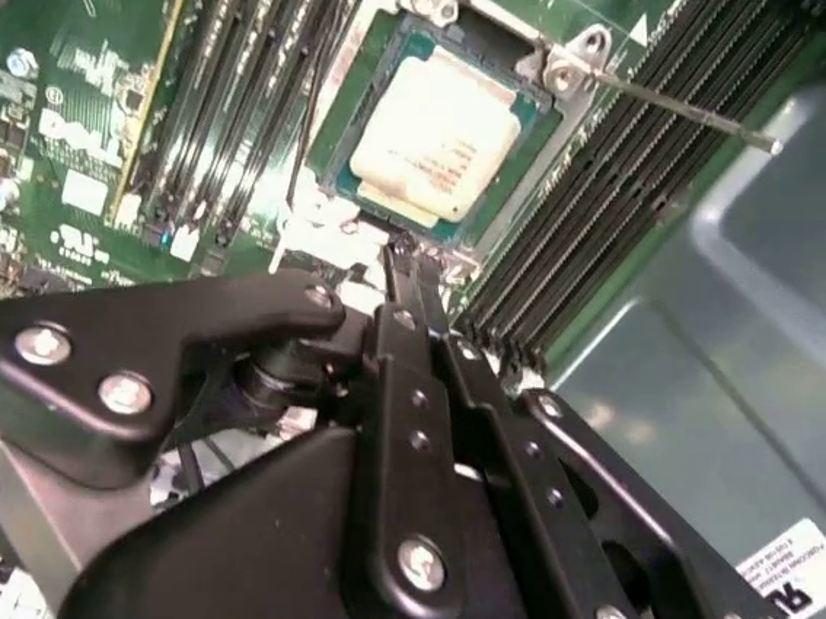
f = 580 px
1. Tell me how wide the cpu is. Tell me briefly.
4.2 cm, roughly.
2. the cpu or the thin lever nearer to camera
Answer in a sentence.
The thin lever is nearer the lens.
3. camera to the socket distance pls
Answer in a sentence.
It's roughly 19.3 cm from the lens.
